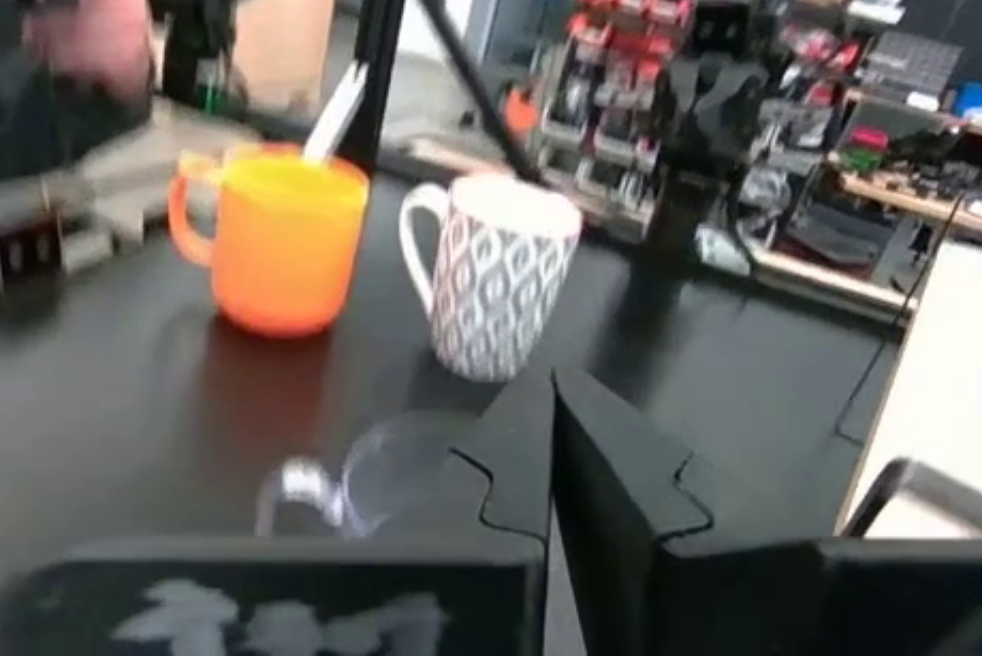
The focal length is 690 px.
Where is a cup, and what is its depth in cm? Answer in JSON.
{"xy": [511, 221], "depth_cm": 39.0}
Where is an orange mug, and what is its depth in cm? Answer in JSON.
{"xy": [278, 253], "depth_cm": 38.3}
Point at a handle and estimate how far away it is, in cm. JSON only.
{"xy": [430, 197], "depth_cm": 42.6}
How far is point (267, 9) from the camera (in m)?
3.522
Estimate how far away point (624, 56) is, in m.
2.159
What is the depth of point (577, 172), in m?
2.159
